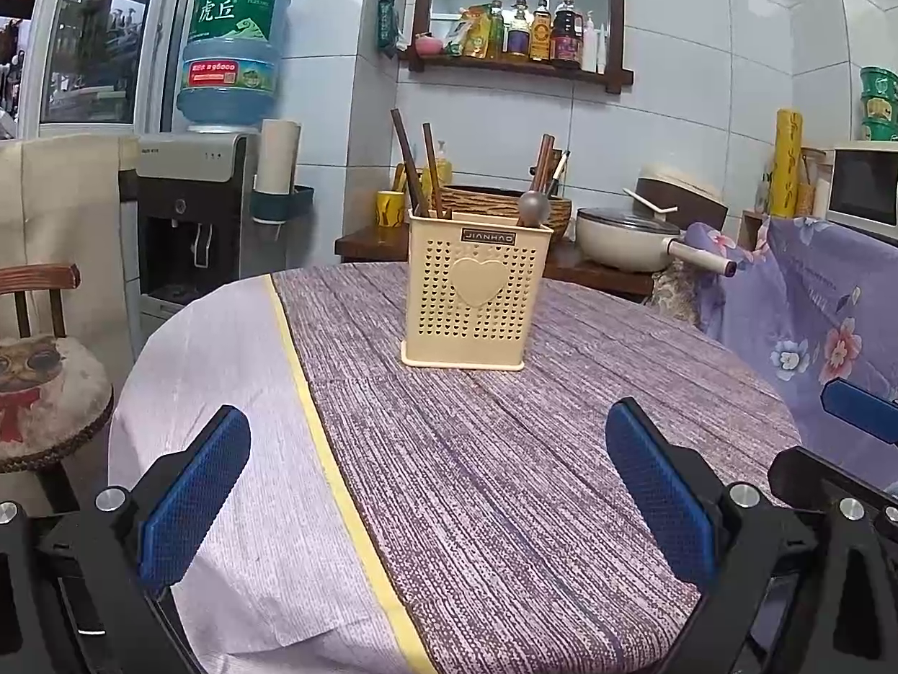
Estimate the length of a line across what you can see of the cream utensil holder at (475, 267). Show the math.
Physical size ≈ 13.1 cm
Opposite edges: (407, 287), (536, 295)
Size in pixels = √((536 − 407)² + (295 − 287)²) = 129 px
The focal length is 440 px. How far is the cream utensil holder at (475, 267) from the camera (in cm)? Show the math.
Depth = focal length × physical size ÷ size in pixels = 440 × 13.1 ÷ 129 = 44.7 cm
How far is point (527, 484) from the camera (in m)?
0.283
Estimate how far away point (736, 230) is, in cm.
130.5
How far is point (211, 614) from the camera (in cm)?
16.1
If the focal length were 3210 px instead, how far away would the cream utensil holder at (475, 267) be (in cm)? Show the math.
Depth = focal length × physical size ÷ size in pixels = 3210 × 13.1 ÷ 129 = 326.0 cm
